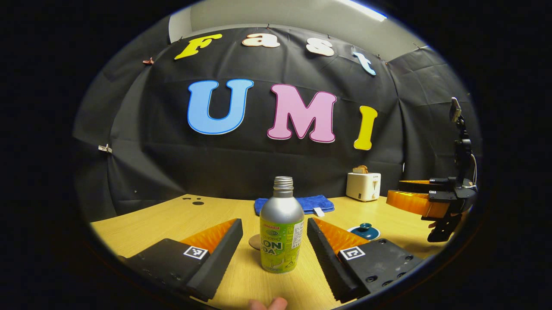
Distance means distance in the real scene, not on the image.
pixel [241, 169] / pixel [289, 193] distance: 47.6 centimeters
spatial distance pixel [377, 196] to pixel [290, 113]: 71.2 centimeters
3D dist pixel [177, 217] to pixel [328, 63]: 118.9 centimeters
pixel [328, 63] distance from lens: 67.8 centimeters
lens-to-pixel [177, 217] distance: 31.0 centimeters
viewer distance to pixel [290, 113]: 64.5 centimeters
more remote of pixel [318, 181] and pixel [289, 193]: pixel [318, 181]
